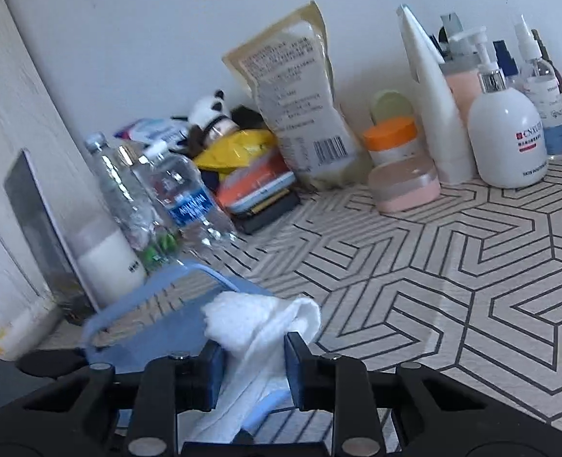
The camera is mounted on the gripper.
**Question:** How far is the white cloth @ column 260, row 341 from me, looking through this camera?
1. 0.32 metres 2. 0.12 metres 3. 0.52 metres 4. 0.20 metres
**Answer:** 2. 0.12 metres

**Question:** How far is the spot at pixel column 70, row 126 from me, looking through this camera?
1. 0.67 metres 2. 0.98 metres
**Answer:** 2. 0.98 metres

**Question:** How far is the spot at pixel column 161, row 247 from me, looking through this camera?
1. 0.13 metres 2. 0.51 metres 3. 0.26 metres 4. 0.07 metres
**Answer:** 2. 0.51 metres

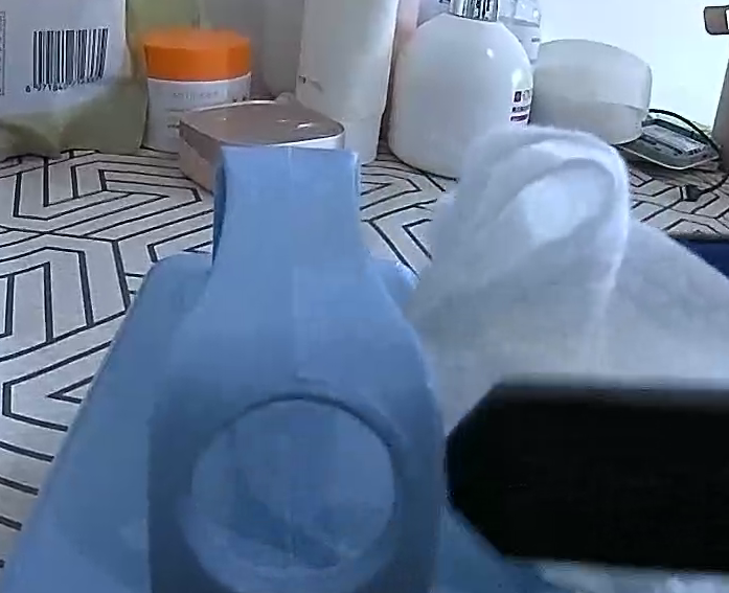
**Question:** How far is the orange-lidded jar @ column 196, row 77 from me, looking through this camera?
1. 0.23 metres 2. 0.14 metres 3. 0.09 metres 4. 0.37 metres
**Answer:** 4. 0.37 metres

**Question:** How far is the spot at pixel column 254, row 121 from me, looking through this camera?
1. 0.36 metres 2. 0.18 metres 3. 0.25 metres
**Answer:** 1. 0.36 metres

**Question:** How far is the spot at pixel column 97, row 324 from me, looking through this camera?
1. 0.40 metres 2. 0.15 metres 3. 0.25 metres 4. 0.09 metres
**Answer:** 3. 0.25 metres

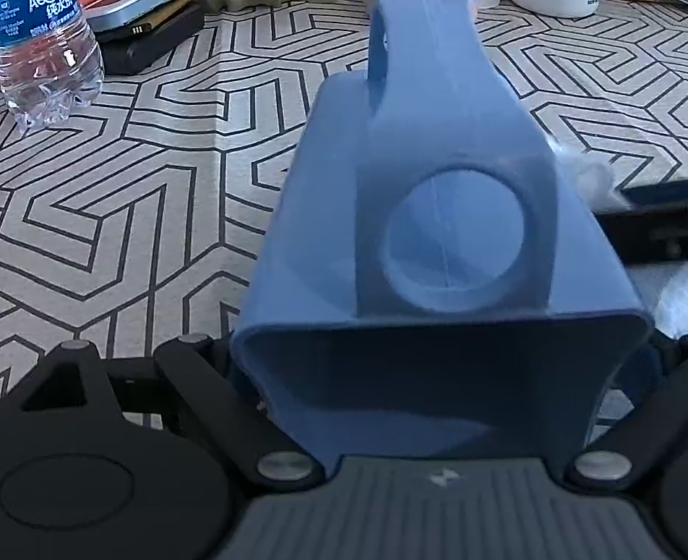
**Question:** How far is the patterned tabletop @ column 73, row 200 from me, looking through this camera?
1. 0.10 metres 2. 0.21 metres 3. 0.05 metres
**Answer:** 2. 0.21 metres

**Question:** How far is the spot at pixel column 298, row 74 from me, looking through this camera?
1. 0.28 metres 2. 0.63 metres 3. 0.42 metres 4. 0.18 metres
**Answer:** 1. 0.28 metres

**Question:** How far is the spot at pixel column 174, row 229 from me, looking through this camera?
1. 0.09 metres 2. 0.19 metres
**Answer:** 2. 0.19 metres

